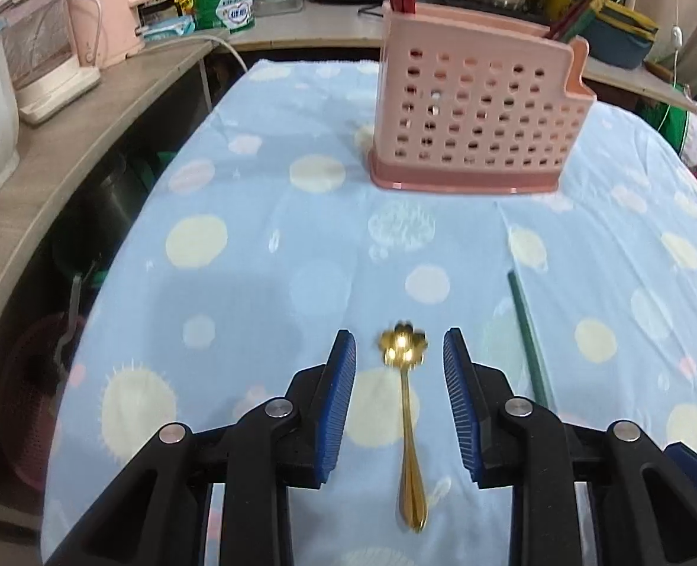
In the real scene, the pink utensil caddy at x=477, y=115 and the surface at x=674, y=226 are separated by 27 centimetres, point to point.
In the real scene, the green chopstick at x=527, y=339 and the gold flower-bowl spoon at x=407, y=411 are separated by 9 centimetres, point to point.
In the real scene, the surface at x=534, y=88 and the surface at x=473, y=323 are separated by 18 centimetres, point to point.
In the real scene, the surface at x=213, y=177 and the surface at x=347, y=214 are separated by 13 centimetres, point to point.
